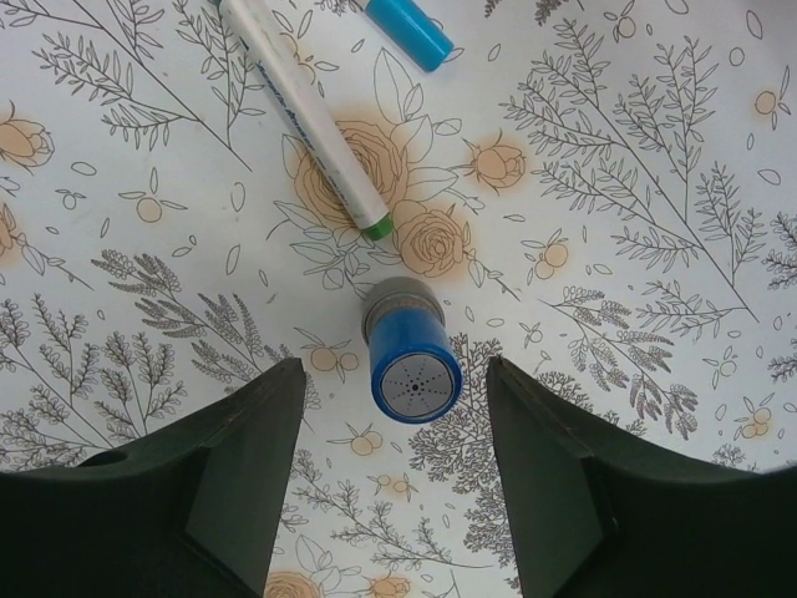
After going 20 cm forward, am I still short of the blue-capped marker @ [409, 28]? nope
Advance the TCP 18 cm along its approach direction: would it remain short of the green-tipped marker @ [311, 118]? nope
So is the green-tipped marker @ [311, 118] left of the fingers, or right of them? left
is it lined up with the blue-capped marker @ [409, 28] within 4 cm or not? nope
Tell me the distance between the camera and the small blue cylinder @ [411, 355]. 14 cm
